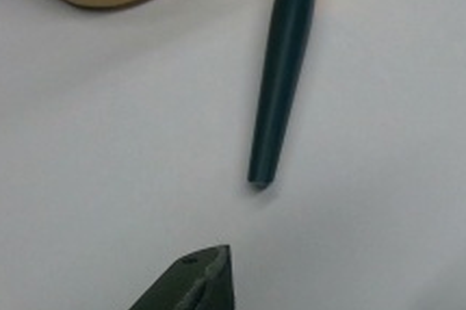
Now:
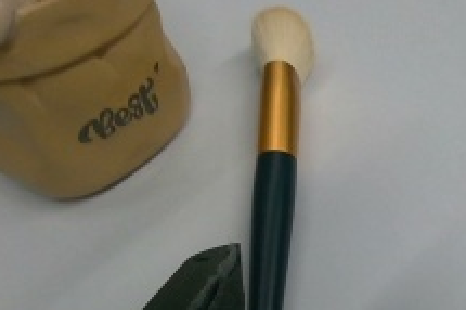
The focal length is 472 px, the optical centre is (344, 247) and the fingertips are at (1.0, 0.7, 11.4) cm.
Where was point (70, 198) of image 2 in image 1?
[95, 4]
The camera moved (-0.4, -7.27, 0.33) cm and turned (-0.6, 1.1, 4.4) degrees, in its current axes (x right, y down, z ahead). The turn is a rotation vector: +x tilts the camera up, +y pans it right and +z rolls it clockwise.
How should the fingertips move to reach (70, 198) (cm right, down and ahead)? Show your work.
Same point in image 1: (95, 4)
Lens distortion: small
Corrected for the turn = (95, 4) rotated by (0.6, -1.1, -4.4) degrees = (63, 16)
Shift in y = 16 - 198 = -182 px
Pixels from centre = 16 - 247 = -231 px
Depth = (focal length · move down - pixels from centre · move ahead) / shift = (472 · (-7.27) - (-231) · 0.33) / (-182) = (-3431.44 - (-76.23)) / (-182) = -3355.21 / (-182) = 18.4 cm
Right of the camera = (x - centre x) · depth / focal length = (70 - 344) · 18.4 / 472 = -10.7 cm
Down from the camera = (y - centre y) · depth / focal length = (198 - 247) · 18.4 / 472 = -1.9 cm
Offset = (right, down, depth) - fingertips = (-10.7, -1.9, 18.4) - (1.0, 0.7, 11.4) = (-11.7, -2.6, 7.0) cm
Between the fingers? no
